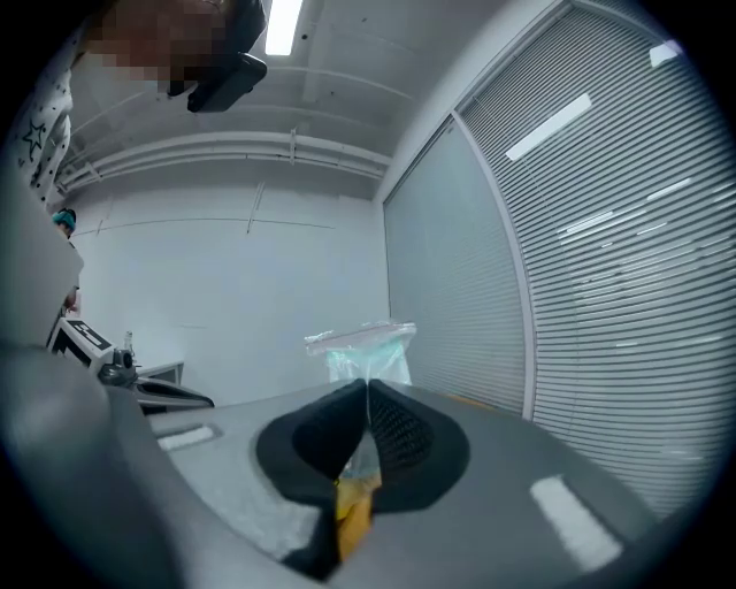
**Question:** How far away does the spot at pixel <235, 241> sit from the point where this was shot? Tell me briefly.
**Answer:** 148 cm from the camera.

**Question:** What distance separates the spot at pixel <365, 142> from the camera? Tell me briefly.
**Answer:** Approximately 180 cm.

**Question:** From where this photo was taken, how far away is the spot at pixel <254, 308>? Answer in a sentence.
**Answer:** The spot at pixel <254, 308> sits about 143 cm away.

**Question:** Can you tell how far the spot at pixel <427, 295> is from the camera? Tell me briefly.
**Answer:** 113 cm.

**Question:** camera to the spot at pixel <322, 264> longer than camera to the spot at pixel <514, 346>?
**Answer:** yes

